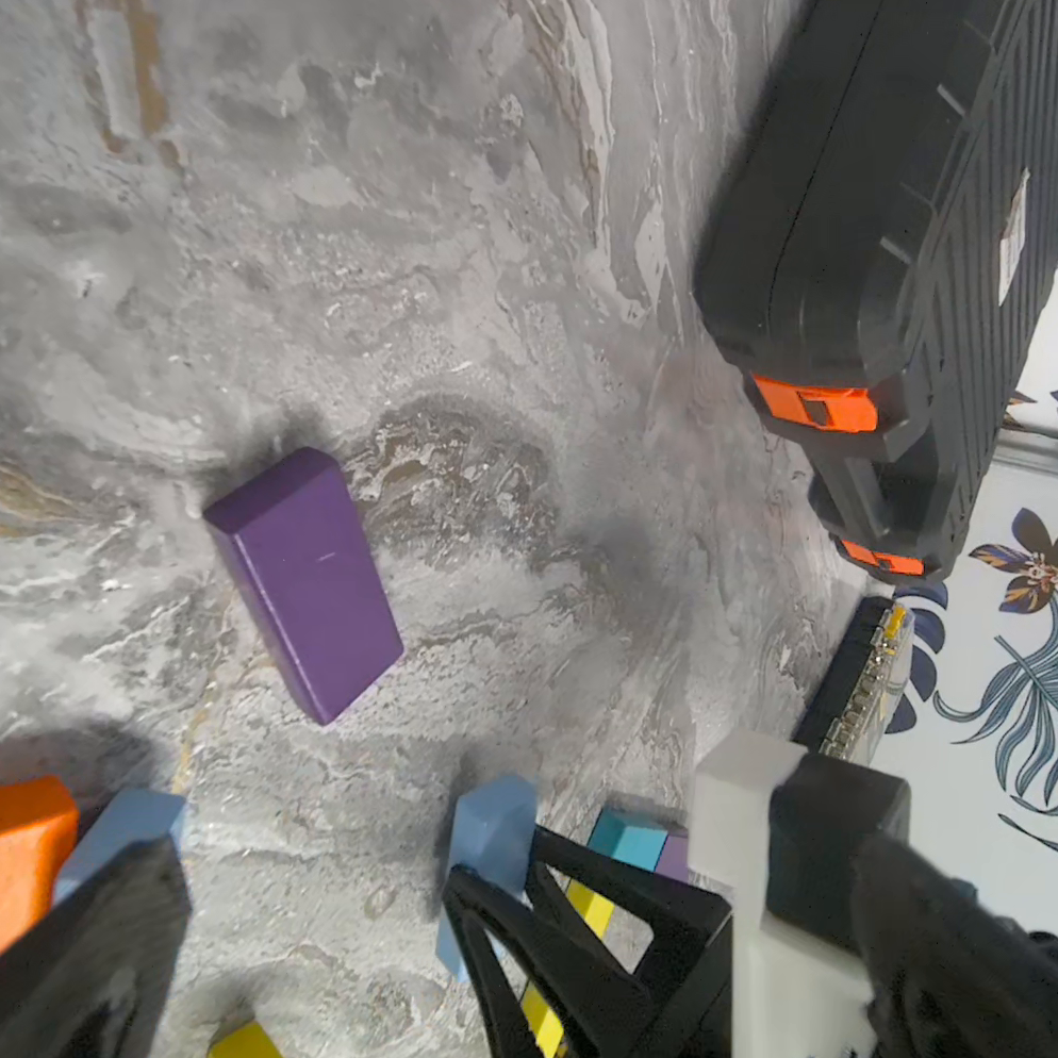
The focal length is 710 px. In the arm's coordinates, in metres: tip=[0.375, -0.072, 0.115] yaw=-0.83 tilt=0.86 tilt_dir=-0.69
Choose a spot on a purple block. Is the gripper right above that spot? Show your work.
Purple block: at (308, 585)
Going straight down, the gripper lands at: (167, 610)
Offset right in the picture ≈ 0.025 m
Offset up in the picture ≈ 0.000 m
Picture right, in the arm's axes = (cos(yaw), sin(yaw)) = (cos(-0.83), sin(-0.83)) = (0.675, -0.738)
Picture up, in the arm's axes = (-sin(yaw), cos(yaw)) = (0.738, 0.675)
Move = offset right × picture right + offset up × picture up = 0.025 × (0.675, -0.738) + 0.000 × (0.738, 0.675) = (0.017, -0.018) m
Target = tip + move = (0.375, -0.072) + (0.017, -0.018) = (0.392, -0.090) m
Distance to move = √(0.017² + (-0.018)²) = 0.025 m
Lined up (within 0.02 m)? 0.025 ≥ 0.02, so no
